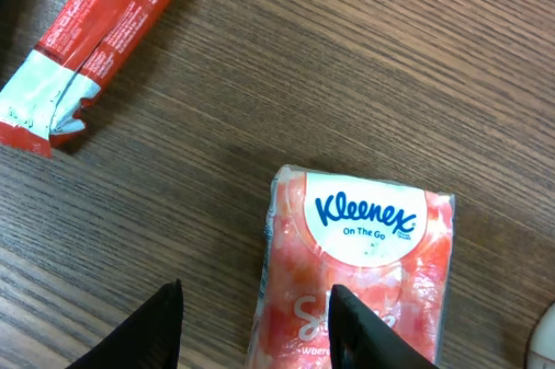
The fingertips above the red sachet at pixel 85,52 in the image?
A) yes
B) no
B

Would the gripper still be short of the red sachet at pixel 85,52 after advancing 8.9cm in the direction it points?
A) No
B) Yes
A

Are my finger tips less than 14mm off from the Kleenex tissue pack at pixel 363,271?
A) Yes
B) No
B

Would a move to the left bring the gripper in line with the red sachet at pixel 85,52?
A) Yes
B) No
A

